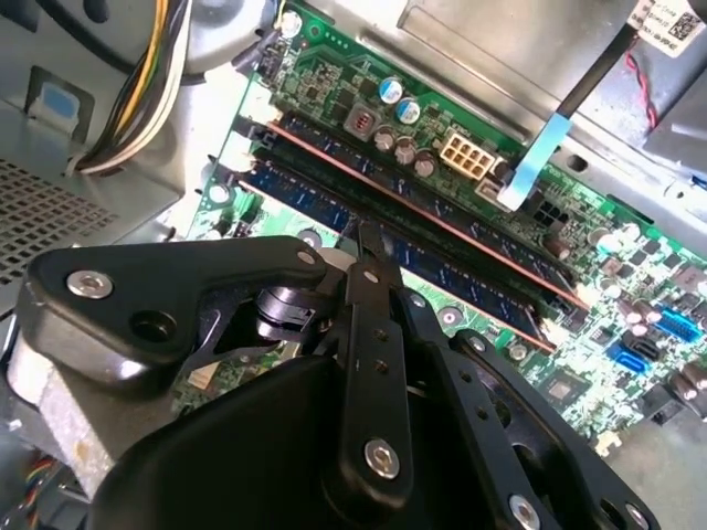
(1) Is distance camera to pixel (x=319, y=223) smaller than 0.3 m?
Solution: Yep.
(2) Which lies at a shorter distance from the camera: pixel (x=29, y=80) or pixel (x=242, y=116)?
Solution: pixel (x=242, y=116)
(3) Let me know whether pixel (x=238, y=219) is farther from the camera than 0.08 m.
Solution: Yep.
